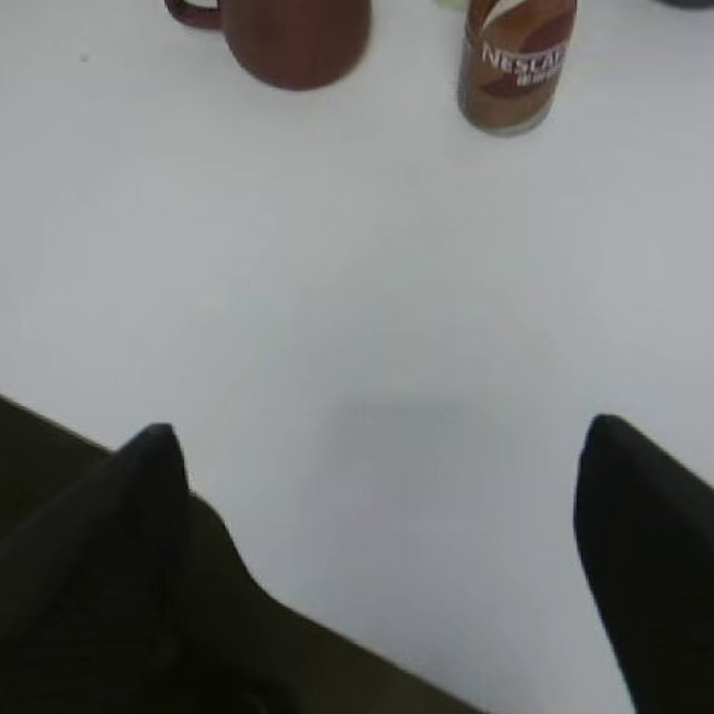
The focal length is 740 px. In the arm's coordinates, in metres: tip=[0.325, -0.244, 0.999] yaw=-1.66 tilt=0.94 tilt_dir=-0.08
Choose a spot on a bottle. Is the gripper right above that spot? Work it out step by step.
Bottle: at (518, 27)
Spot straight below the gripper: (384, 639)
Error right in the picture ≈ 0.069 m
Error up in the picture ≈ 0.264 m
Picture right, in the arm's axes = (cos(yaw), sin(yaw)) = (cos(-1.66), sin(-1.66)) = (-0.089, -0.996)
Picture up, in the arm's axes = (-sin(yaw), cos(yaw)) = (0.996, -0.089)
Move = error right × picture right + error up × picture up = 0.069 × (-0.089, -0.996) + 0.264 × (0.996, -0.089) = (0.257, -0.092) m
New position = tip + move = (0.325, -0.244) + (0.257, -0.092) = (0.582, -0.336) m
Distance to move = √(0.257² + (-0.092)²) = 0.273 m
Lined up (within 0.02 m)? 0.273 ≥ 0.02, so no
